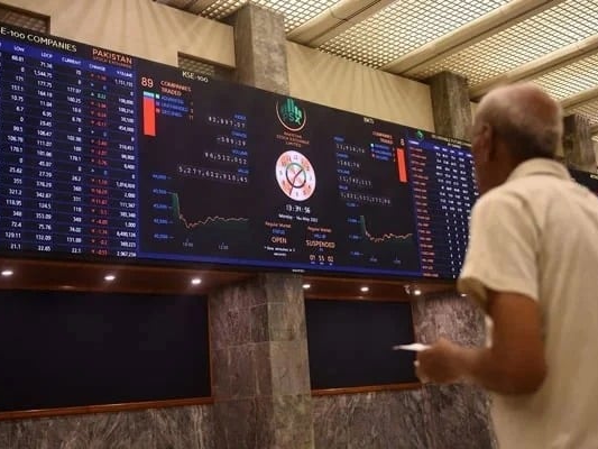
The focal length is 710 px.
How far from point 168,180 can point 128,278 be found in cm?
104

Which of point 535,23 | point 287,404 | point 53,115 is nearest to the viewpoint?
point 53,115

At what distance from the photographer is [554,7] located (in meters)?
8.04

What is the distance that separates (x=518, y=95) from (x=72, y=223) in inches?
177

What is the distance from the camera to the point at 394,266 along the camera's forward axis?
7370 millimetres

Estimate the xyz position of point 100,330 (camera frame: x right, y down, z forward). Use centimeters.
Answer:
(-183, 98, 662)

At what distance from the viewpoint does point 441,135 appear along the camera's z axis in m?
8.78

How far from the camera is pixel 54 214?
5289 mm

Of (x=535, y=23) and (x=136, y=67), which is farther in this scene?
(x=535, y=23)

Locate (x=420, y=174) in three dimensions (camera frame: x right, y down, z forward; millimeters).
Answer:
(1373, -566, 8001)

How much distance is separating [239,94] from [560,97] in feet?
19.6

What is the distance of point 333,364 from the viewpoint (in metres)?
8.21

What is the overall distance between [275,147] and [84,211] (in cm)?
205

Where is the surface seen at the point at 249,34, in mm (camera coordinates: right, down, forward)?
(-521, -2013, 7540)

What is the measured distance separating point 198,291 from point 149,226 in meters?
1.67

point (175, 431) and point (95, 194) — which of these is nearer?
point (95, 194)

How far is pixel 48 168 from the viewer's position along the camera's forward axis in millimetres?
5346

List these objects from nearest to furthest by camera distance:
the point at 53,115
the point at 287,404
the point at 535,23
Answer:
1. the point at 53,115
2. the point at 287,404
3. the point at 535,23

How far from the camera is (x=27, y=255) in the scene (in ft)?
16.9

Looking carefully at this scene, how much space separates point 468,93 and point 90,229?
6372 mm

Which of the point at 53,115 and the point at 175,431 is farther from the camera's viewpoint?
the point at 175,431

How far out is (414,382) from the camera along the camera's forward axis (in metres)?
8.87

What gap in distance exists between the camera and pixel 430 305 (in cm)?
905
